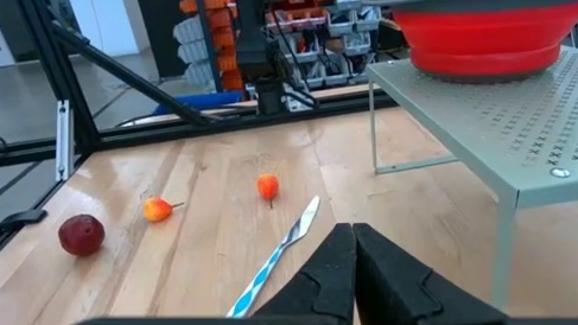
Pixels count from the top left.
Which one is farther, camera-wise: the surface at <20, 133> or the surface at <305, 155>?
surface at <20, 133>
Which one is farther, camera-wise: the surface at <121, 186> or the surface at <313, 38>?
surface at <313, 38>
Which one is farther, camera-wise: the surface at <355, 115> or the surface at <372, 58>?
surface at <372, 58>
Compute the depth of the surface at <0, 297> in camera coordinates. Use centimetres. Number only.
41.5
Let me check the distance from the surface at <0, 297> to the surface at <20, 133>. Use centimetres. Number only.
325.6
